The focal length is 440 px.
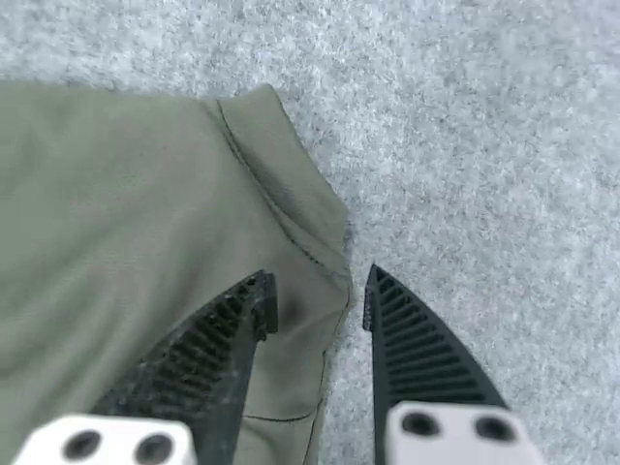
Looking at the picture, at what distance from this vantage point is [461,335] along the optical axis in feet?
0.639

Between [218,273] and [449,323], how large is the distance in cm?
10.4

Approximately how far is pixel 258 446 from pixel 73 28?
0.166 m

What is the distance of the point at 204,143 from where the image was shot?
158mm

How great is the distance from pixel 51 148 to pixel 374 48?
0.416ft

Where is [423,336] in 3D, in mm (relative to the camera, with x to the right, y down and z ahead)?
(28, 26, 103)

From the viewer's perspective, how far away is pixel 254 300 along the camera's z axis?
119 mm

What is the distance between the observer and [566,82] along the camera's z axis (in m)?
0.205

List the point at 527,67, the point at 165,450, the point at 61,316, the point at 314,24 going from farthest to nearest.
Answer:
the point at 527,67 > the point at 314,24 > the point at 61,316 > the point at 165,450

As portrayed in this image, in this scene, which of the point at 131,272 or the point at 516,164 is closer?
the point at 131,272

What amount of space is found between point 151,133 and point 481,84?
0.140m

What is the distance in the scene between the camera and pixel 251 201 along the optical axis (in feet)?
0.527

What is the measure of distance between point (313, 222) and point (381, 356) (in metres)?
0.082

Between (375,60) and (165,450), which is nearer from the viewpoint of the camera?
(165,450)

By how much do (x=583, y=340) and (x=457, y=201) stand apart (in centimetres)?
9.6

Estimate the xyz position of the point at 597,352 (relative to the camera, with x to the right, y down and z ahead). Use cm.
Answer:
(14.2, 6.1, 21.4)

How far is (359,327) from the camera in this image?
7.18 inches

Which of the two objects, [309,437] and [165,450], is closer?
[165,450]

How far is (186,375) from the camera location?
0.302 ft

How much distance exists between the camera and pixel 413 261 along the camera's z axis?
18.7 centimetres

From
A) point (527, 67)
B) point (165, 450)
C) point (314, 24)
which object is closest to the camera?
point (165, 450)

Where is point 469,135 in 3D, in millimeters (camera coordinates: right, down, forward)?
(72, -40, 193)

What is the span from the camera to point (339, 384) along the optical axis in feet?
0.595
